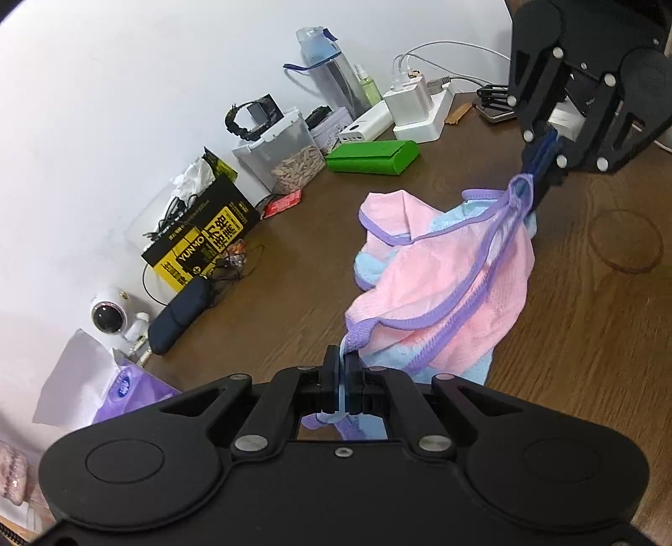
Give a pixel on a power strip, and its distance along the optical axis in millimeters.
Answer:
[425,130], 422 millimeters

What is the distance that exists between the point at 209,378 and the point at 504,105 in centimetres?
56.5

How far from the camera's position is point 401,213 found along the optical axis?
306 mm

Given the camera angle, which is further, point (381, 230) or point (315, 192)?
point (315, 192)

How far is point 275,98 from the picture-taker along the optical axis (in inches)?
21.16

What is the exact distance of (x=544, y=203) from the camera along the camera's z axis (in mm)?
252

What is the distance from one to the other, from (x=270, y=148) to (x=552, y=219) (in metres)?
0.419

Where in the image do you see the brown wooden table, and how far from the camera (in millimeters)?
(293, 261), 394 millimeters

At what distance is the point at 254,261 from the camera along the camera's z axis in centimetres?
44.4

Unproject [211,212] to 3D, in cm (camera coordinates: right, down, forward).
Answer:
(-21.0, -10.2, 46.0)

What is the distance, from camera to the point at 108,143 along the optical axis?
373 mm

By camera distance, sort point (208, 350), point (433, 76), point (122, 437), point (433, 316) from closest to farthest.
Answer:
point (122, 437)
point (433, 316)
point (208, 350)
point (433, 76)

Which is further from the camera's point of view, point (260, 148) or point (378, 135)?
point (378, 135)

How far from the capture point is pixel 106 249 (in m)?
0.426

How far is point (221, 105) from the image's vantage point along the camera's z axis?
18.76 inches

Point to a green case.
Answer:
(373, 157)

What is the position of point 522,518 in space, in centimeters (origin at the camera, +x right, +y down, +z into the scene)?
(2.9, 3.9, 3.3)

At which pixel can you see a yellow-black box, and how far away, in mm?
(206, 239), 468 mm

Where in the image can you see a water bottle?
[328,63]

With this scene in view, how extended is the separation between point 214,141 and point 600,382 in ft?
2.012

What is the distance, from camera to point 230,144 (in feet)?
1.674

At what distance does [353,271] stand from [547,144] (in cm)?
22.4
